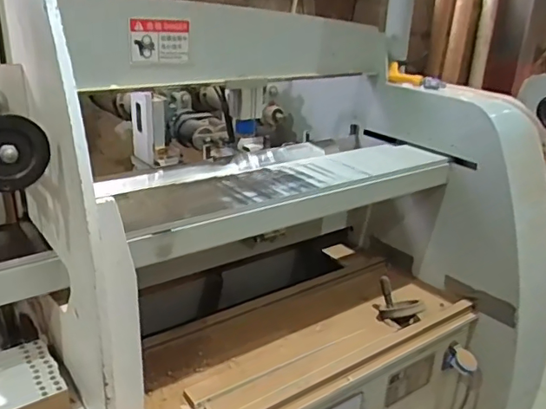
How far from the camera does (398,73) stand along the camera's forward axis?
1267 mm

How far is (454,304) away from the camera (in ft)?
3.854

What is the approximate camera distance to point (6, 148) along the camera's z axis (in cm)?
50.8

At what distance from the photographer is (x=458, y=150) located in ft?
3.845

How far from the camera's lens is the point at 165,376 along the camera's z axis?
36.37 inches

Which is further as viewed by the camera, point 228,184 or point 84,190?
point 228,184

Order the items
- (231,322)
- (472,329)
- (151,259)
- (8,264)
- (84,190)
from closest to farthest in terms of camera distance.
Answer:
(84,190) → (8,264) → (151,259) → (231,322) → (472,329)

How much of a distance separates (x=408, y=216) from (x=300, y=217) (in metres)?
0.290

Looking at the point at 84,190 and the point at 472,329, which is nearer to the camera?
the point at 84,190

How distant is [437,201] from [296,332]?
46.1cm

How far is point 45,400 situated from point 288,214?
0.624m

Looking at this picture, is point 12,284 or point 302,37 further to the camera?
point 302,37

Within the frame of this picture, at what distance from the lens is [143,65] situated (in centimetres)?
93.6

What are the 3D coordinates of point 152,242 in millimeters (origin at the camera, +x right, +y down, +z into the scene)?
(-173, 54, 757)

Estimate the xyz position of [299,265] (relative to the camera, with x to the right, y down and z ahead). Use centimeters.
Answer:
(6.8, 16.0, 137.7)

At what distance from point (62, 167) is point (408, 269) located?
0.970m

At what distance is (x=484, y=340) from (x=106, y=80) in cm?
95.7

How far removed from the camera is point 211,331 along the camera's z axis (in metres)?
1.027

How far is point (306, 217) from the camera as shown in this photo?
125.6 centimetres

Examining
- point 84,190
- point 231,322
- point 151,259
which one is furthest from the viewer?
point 231,322

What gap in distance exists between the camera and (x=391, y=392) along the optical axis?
3.534ft

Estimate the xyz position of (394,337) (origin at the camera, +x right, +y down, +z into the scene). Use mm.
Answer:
(239, 262, 1039)

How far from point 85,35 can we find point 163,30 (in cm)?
13.2
